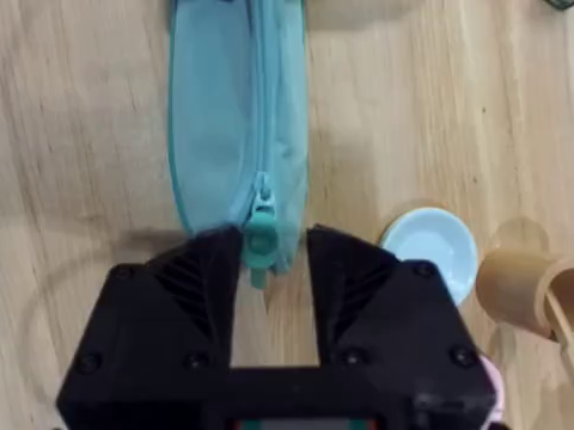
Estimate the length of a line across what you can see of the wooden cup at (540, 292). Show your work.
Actual size ≈ 5.3 cm
Edge pixels: (533, 332), (547, 255)
Size in the image = √((547 − 533)² + (332 − 255)²) = 78 px
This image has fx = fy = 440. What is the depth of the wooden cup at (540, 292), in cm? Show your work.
Distance from the camera = focal length × actual size / size in the image = 440 × 5.3 / 78 = 29.9 cm
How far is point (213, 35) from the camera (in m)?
0.224
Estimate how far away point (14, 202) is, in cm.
26.7
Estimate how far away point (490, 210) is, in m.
0.338
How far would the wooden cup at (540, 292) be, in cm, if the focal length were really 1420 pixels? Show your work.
Distance from the camera = focal length × actual size / size in the image = 1420 × 5.3 / 78 = 96.5 cm
